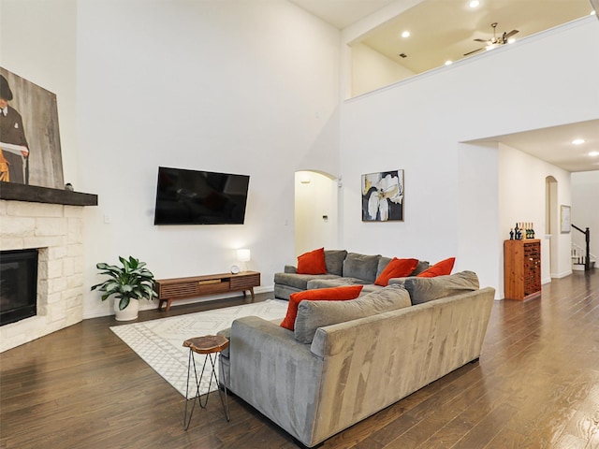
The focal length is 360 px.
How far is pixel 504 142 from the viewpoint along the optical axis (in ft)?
20.0

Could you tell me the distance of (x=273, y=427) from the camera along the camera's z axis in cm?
222

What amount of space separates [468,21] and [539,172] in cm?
349

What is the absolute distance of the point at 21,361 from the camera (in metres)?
3.26

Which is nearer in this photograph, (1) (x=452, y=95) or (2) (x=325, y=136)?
(1) (x=452, y=95)

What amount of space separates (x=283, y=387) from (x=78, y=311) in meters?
3.69

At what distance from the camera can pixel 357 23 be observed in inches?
309

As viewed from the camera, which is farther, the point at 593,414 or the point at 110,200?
the point at 110,200

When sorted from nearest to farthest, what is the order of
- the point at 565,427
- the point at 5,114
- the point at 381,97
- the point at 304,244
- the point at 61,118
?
the point at 565,427, the point at 5,114, the point at 61,118, the point at 381,97, the point at 304,244

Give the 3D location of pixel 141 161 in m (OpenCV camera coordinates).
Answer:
(-2.35, -0.94, 5.31)

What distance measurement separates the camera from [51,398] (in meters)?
2.59

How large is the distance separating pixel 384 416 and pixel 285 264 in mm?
4917

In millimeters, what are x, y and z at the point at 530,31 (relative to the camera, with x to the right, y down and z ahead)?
(5013, -4199, 7750)

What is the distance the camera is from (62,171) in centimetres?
443

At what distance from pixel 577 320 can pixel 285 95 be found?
236 inches

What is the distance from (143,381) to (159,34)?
5010 millimetres

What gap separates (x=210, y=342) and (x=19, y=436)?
4.03ft

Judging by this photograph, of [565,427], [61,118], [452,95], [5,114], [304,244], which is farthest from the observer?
[304,244]

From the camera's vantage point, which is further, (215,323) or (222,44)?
(222,44)

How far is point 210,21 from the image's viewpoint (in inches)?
237

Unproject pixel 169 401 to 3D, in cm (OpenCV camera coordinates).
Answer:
(-92, 126, 254)

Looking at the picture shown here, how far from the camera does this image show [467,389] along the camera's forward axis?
8.98 ft

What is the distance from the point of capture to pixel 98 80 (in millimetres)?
4930
